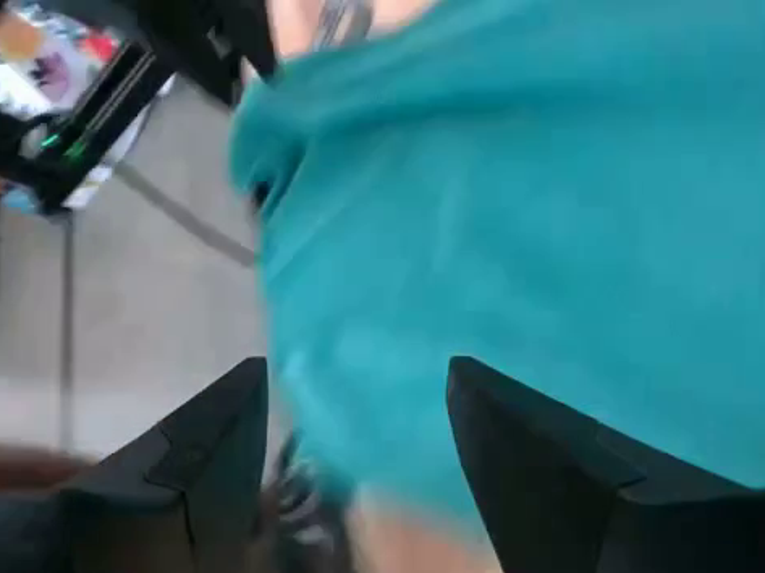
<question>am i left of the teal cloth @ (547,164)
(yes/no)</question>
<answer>Yes</answer>
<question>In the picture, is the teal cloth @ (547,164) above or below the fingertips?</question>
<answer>Above</answer>
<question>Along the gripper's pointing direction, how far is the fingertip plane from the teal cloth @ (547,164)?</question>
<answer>Approx. 10.8 centimeters</answer>
